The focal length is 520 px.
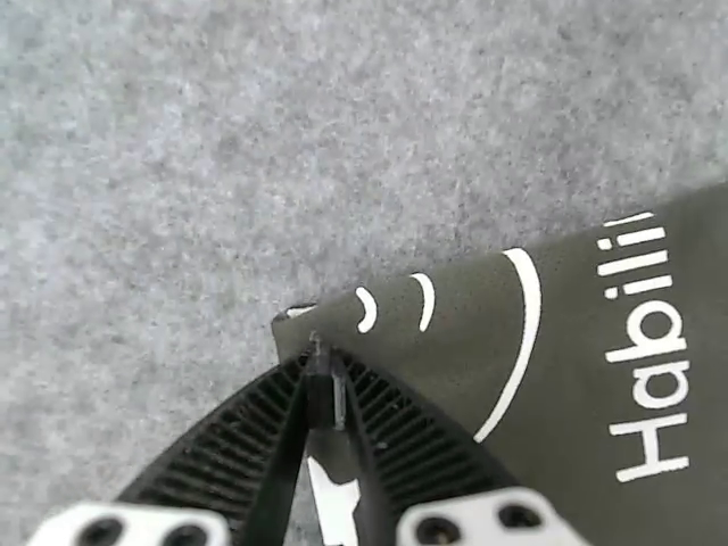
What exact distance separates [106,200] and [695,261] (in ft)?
0.475

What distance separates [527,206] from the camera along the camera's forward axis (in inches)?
5.33

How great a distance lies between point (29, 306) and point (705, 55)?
0.601ft

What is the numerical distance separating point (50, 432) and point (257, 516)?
0.075 metres

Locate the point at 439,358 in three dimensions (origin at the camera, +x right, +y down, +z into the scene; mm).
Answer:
(21, 22, 127)

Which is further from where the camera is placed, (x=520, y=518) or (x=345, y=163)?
(x=345, y=163)

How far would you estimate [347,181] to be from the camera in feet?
0.424

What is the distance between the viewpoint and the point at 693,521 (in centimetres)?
13.3

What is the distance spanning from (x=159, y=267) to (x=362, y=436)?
0.215ft

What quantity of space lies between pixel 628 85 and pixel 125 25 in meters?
0.125

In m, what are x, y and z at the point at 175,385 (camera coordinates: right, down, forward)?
(-0.044, 0.029, 0.129)

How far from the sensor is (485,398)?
128mm

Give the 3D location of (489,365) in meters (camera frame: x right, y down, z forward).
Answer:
(0.034, 0.024, 0.128)

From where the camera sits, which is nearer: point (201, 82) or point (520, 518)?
point (520, 518)

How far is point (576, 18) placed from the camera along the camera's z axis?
0.132m

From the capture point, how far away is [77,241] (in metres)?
0.123

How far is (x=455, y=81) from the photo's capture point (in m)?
0.130

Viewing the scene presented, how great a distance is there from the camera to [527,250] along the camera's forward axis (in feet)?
0.422

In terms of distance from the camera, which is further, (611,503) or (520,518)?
(611,503)

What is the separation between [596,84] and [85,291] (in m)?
0.138

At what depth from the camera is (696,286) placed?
130mm
